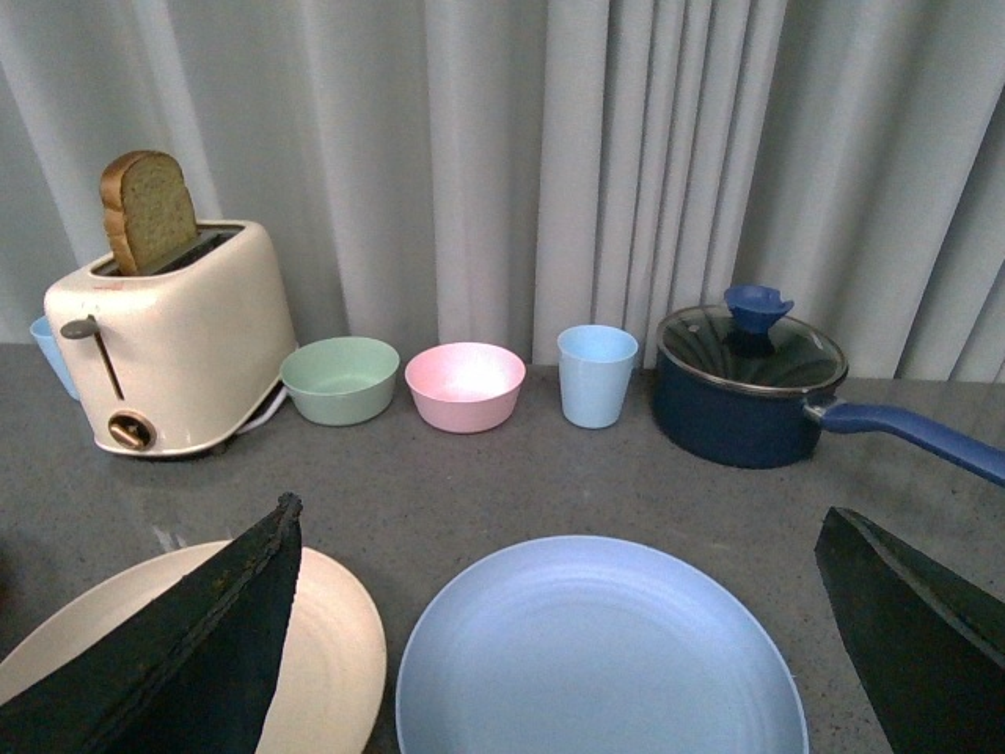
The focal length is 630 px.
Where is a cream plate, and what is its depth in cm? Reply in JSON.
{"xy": [338, 644], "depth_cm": 37.5}
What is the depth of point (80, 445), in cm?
56.5
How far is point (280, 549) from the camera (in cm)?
9.0
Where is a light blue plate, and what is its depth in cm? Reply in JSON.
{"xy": [597, 651], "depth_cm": 38.3}
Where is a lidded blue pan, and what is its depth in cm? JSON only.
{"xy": [746, 385], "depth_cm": 50.4}
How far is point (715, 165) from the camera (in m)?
0.57
